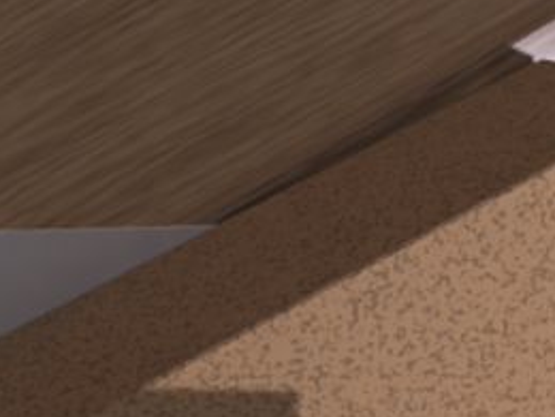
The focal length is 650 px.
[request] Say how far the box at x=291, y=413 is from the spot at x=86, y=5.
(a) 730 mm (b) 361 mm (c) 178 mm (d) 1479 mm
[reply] (a)
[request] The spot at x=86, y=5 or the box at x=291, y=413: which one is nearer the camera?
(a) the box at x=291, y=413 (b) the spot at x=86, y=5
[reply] (a)
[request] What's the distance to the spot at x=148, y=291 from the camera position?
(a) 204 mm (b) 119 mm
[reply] (a)
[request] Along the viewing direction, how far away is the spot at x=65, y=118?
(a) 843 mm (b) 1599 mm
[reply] (a)
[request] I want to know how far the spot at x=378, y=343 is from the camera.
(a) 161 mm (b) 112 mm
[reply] (a)
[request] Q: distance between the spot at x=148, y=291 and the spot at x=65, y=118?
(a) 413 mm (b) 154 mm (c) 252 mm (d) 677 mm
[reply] (d)
